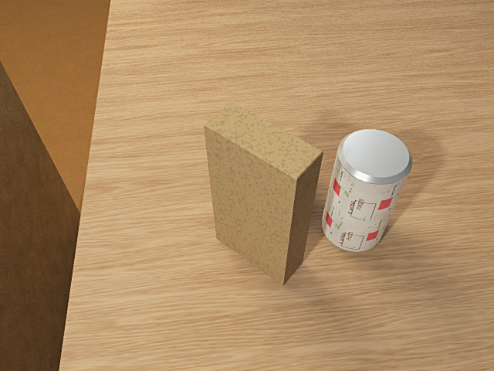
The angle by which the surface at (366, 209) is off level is 90°.
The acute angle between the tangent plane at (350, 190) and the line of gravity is 0°.
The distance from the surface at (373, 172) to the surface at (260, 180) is 4.1 in.
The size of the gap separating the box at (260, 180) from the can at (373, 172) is 1.5 in.
